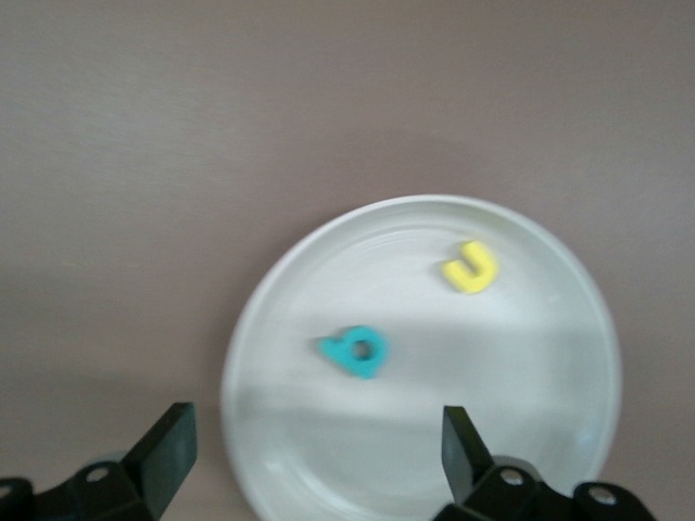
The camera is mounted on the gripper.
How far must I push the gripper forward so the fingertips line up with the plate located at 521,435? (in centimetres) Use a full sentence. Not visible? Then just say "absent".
Looking down the gripper's axis, the fingertips are behind the plate located at 521,435 by 6.3 centimetres.
